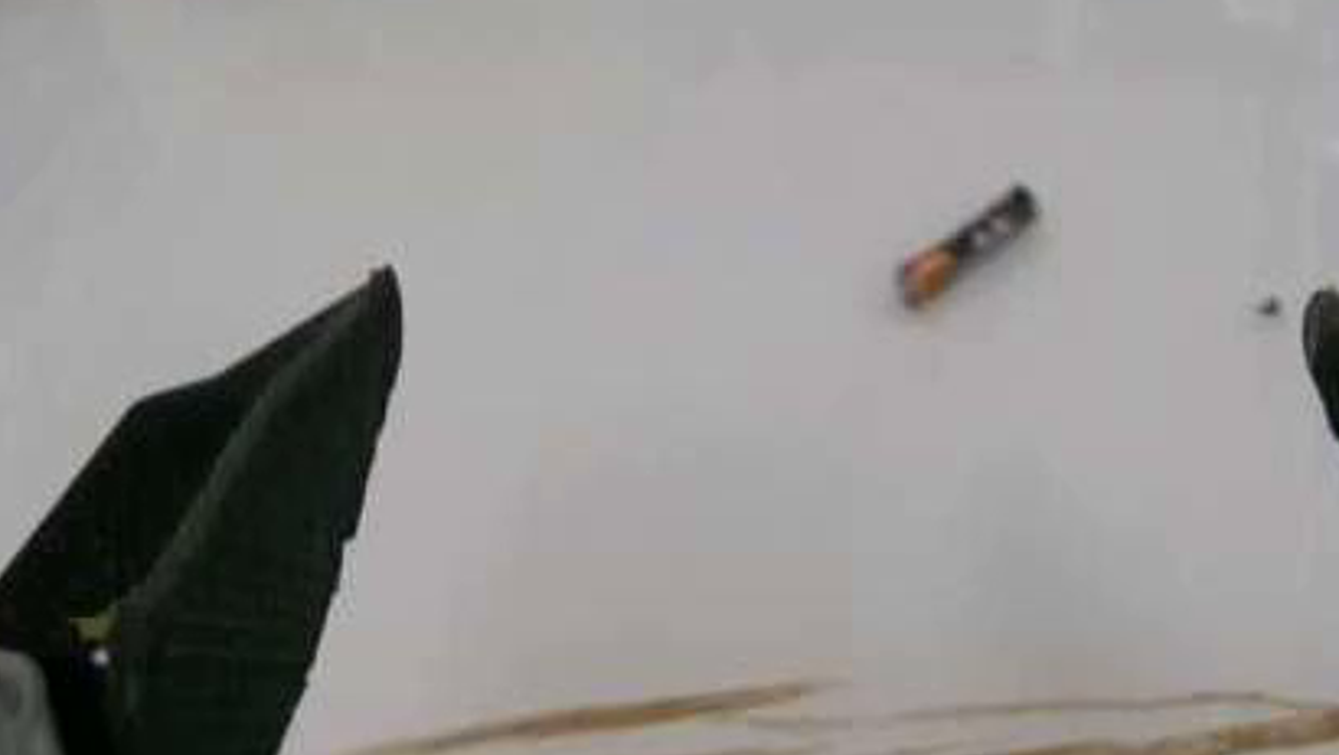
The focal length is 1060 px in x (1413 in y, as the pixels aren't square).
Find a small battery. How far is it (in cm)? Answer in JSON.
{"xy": [965, 246], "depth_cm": 28.1}
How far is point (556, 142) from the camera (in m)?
0.355
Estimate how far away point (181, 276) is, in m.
0.352
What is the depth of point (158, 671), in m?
0.073
